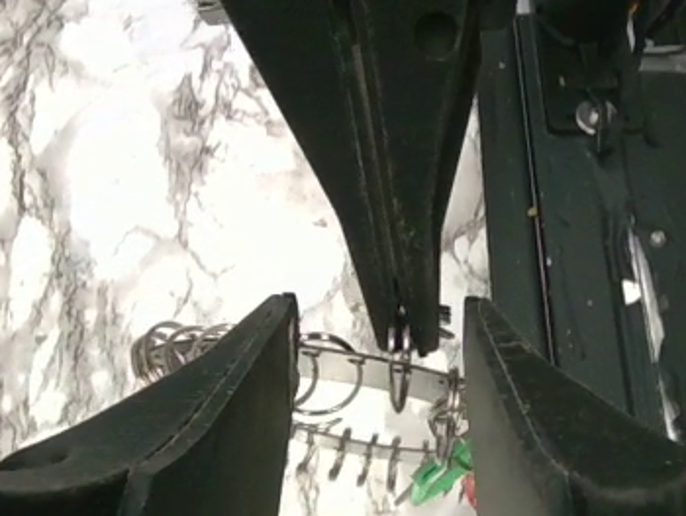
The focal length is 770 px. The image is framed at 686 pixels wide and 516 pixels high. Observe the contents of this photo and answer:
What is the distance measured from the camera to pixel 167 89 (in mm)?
551

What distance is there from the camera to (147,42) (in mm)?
567

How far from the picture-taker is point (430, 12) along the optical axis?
0.128 meters

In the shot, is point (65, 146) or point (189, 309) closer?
point (189, 309)

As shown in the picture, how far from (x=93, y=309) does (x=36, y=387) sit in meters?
0.055

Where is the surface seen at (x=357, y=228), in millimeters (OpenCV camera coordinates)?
(3, -6, 159)

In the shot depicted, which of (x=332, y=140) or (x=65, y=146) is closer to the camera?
(x=332, y=140)

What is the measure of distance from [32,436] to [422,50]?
0.399 meters

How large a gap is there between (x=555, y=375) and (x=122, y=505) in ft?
0.196

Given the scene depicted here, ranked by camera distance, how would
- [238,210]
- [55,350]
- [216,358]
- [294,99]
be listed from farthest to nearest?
[238,210] > [55,350] > [294,99] > [216,358]

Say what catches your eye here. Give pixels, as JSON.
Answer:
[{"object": "coil", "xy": [349, 381]}]

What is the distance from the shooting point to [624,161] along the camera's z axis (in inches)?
20.37

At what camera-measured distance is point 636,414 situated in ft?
1.476

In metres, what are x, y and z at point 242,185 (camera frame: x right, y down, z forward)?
(-0.066, -0.049, 0.518)

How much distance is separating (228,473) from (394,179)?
0.246ft

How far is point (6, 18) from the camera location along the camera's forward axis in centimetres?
57.8

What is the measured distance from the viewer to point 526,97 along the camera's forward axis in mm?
545

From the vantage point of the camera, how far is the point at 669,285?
0.481m
